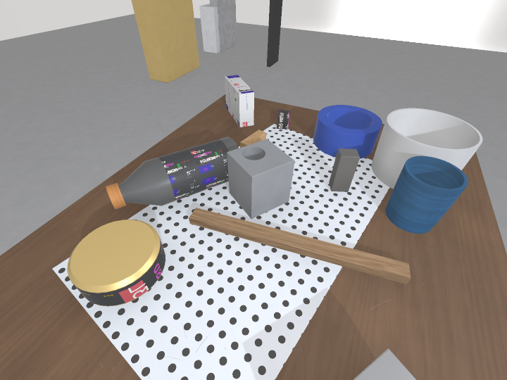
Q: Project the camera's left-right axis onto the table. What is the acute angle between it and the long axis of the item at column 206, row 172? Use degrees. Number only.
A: 32
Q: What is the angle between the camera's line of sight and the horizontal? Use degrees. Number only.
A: 42
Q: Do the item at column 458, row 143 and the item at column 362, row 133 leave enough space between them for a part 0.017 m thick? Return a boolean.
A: False
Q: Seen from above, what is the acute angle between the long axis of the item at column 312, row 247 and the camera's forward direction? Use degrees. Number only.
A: 72
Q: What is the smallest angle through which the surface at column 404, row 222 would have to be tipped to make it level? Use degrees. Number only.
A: 86
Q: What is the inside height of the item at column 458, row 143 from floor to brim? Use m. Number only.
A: 0.073
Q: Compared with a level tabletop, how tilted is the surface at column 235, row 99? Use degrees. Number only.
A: 90
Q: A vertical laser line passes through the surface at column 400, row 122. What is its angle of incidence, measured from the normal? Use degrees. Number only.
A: 88
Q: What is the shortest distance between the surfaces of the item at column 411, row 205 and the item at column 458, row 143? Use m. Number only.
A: 0.009
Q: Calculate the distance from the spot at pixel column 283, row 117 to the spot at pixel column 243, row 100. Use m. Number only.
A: 0.086
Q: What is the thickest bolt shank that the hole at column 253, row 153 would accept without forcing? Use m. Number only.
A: 0.029
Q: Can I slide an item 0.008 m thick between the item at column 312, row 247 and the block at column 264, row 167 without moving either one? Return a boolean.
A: True
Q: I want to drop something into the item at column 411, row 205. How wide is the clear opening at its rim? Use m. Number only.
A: 0.057
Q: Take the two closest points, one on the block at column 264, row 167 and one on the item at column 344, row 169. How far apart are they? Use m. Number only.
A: 0.066
